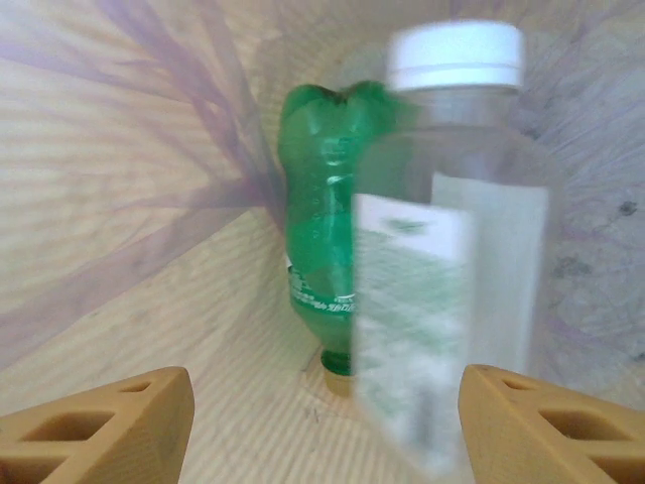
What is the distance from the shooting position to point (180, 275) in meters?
0.15

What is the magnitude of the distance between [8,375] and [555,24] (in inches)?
8.84

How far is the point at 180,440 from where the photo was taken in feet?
0.29

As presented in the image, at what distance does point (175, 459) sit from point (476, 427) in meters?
0.07

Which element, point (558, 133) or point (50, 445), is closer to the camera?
point (50, 445)

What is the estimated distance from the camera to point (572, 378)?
0.22 meters

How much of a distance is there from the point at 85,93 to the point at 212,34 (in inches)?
1.83

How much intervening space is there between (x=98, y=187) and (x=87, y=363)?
5.1cm

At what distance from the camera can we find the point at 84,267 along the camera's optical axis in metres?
0.11

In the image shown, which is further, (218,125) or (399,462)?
(399,462)

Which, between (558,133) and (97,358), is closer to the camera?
(97,358)

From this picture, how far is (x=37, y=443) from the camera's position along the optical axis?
0.199ft

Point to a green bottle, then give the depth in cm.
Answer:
(328,252), 18.2 cm

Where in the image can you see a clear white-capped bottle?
(458, 252)

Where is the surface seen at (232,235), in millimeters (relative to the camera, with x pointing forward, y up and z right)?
(175, 3, -40)

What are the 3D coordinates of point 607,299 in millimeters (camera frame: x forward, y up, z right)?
(206, -31, 148)

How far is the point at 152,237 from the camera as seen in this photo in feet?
0.43

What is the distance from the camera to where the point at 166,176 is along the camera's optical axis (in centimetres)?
13.3

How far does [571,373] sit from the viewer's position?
21.9cm
